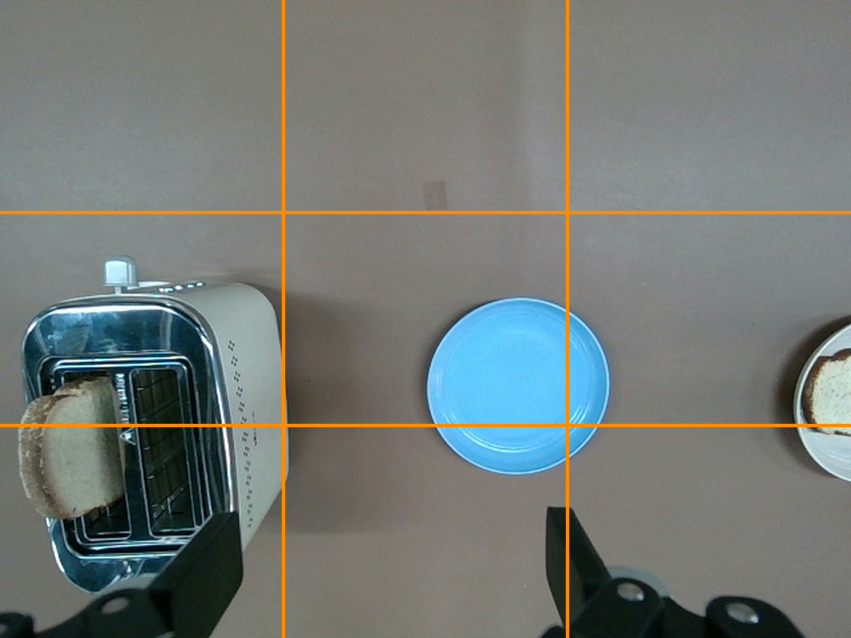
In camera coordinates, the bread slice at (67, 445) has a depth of 371 millimeters.
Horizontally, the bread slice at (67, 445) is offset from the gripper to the left.
